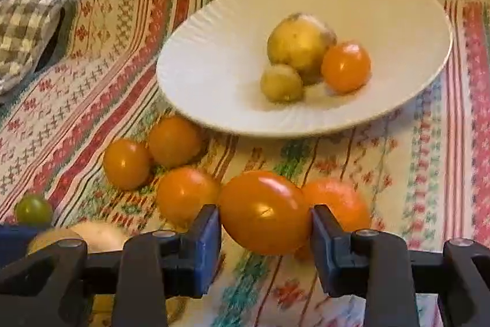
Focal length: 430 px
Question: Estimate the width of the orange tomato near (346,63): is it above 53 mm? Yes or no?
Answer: No.

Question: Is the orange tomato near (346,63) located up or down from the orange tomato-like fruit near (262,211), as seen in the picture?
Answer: Up.

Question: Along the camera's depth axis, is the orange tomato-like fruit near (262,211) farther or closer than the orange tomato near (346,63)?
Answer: Closer.

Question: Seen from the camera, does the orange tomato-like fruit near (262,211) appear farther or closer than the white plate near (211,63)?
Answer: Closer.

